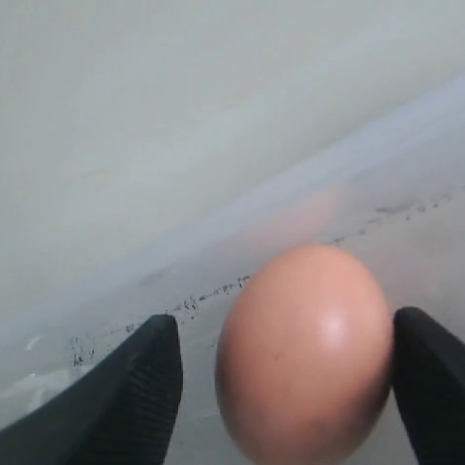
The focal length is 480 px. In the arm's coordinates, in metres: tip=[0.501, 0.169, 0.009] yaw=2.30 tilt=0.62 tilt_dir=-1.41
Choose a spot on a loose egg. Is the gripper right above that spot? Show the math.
Loose egg: at (305, 354)
Going straight down, the gripper lands at: (285, 347)
Offset right in the picture ≈ 0.013 m
Offset up in the picture ≈ 0.004 m
Picture right, in the arm's axes = (cos(yaw), sin(yaw)) = (cos(2.30), sin(2.30)) = (-0.666, 0.746)
Picture up, in the arm's axes = (-sin(yaw), cos(yaw)) = (-0.746, -0.666)
Move = offset right × picture right + offset up × picture up = 0.013 × (-0.666, 0.746) + 0.004 × (-0.746, -0.666) = (-0.012, 0.007) m
Goal = tip + move = (0.501, 0.169) + (-0.012, 0.007) = (0.489, 0.176) m
Distance to move = √((-0.012)² + 0.007²) = 0.014 m
Lined up (within 0.02 m)? 0.014 < 0.02, so yes
